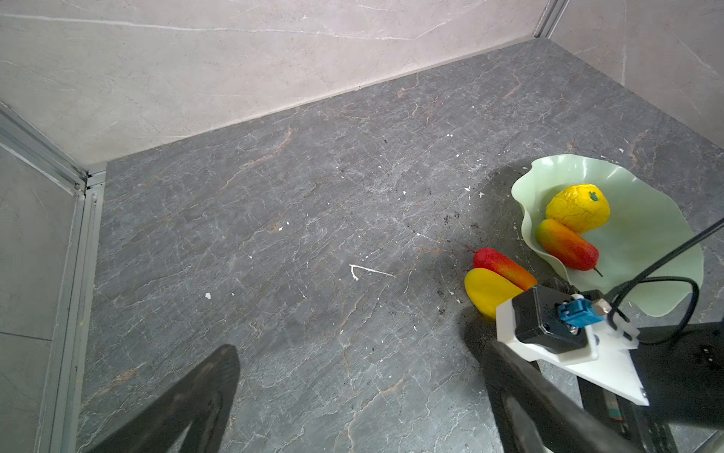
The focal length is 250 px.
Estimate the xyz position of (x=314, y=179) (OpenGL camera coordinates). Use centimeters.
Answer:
(-8.5, 6.2, -45.8)

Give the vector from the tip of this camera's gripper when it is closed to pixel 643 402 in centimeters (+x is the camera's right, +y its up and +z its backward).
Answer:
(18.0, -6.0, -6.7)

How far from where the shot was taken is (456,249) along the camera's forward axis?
1.278ft

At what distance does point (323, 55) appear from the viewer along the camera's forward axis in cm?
53.2

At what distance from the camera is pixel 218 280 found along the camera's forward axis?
0.367 m

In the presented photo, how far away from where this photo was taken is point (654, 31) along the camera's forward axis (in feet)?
1.731

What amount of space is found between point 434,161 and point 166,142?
1.780 feet

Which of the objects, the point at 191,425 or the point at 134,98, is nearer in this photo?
the point at 191,425

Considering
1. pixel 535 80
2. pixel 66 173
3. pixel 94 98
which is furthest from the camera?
pixel 535 80

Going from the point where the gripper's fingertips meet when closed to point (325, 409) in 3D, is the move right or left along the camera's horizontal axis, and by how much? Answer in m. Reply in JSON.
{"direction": "left", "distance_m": 0.041}

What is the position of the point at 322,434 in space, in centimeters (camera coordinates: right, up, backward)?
(-4.4, -22.5, -28.0)

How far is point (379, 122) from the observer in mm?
537

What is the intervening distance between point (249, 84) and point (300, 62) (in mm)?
112

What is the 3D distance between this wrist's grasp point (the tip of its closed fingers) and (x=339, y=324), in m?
0.258

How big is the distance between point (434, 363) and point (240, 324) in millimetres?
256

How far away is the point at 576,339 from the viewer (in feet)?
0.555

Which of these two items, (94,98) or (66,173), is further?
(66,173)

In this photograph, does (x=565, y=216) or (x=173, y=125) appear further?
(x=173, y=125)

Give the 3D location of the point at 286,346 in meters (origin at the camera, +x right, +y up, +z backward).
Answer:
(-0.097, -0.155, -0.324)

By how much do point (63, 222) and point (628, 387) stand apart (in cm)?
73.8

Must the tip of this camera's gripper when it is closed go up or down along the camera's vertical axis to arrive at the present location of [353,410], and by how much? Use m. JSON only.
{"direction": "down", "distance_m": 0.156}

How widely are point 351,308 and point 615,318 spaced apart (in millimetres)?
261

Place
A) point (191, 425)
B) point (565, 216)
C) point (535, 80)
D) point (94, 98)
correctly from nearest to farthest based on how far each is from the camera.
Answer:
point (191, 425), point (565, 216), point (94, 98), point (535, 80)

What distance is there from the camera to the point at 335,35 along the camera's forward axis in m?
0.516

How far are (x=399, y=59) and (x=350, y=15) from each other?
0.512 ft

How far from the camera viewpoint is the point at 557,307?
0.176 meters

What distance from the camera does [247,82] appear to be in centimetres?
50.8
